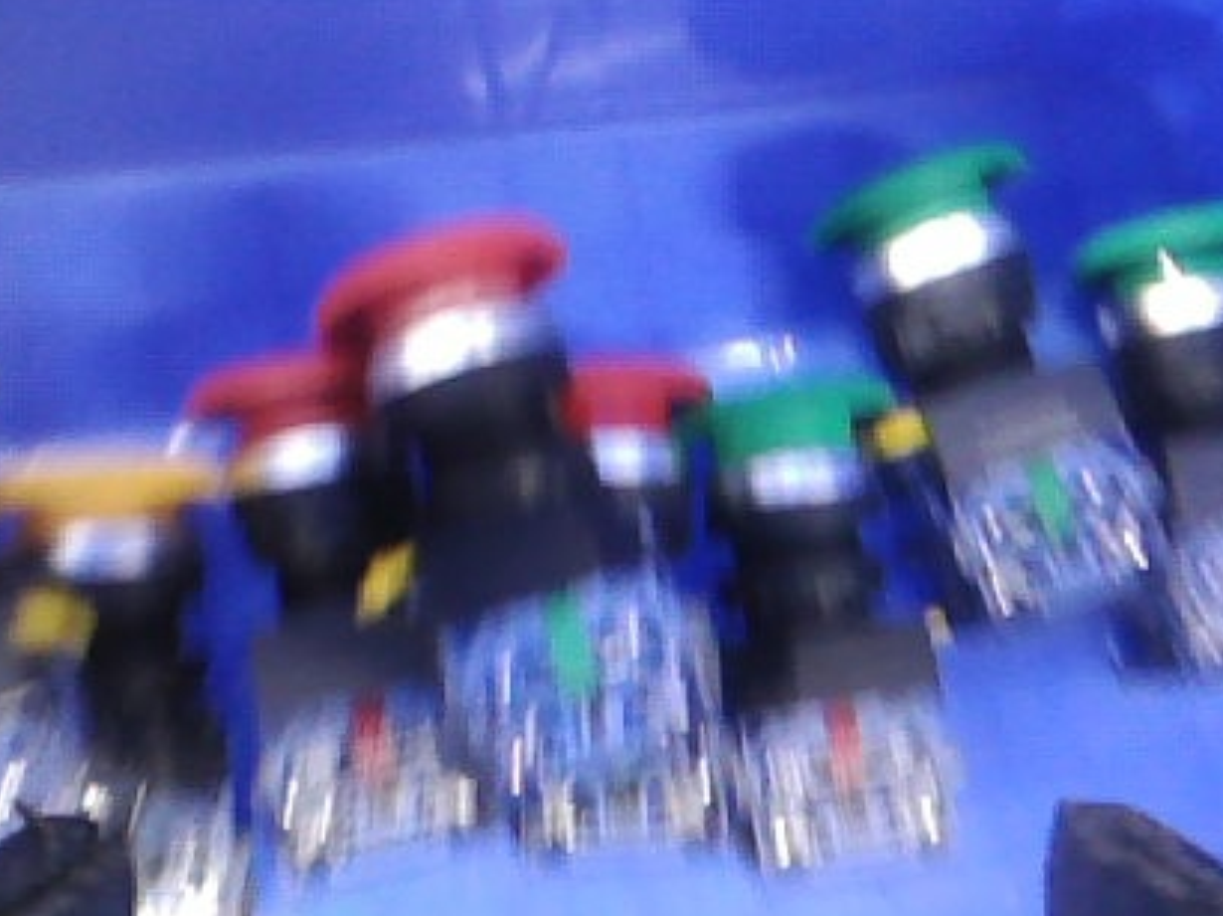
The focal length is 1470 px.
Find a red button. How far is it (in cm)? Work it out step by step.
Pixel: (487, 258)
Opposite edges: (318, 319), (554, 233)
Size in pixels = √((554 - 318)² + (319 - 233)²) = 251 px
Physical size ≈ 3.6 cm
Distance = focal length × physical size / size in pixels = 1470 × 3.6 / 251 = 21.1 cm
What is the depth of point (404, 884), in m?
0.247
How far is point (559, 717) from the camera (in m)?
0.201
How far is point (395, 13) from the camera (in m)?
0.215
